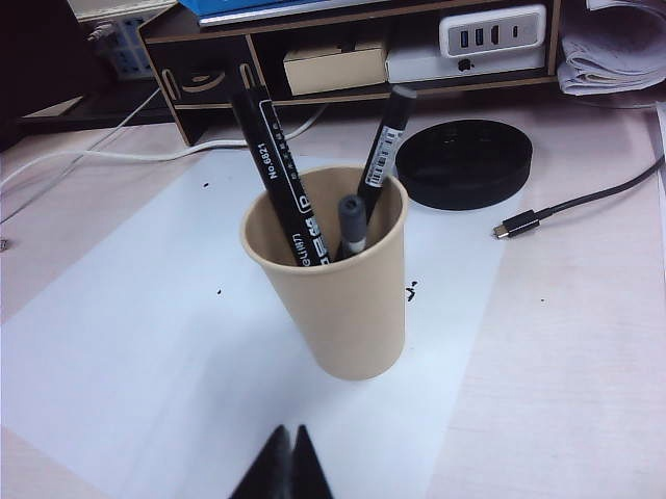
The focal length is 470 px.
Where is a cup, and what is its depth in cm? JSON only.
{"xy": [346, 306], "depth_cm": 20.1}
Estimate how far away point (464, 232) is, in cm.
31.7
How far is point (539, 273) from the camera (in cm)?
27.8
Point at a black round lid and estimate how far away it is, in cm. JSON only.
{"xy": [465, 163], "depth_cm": 36.9}
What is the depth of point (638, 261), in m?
0.27
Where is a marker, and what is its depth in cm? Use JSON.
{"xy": [257, 120], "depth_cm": 21.0}
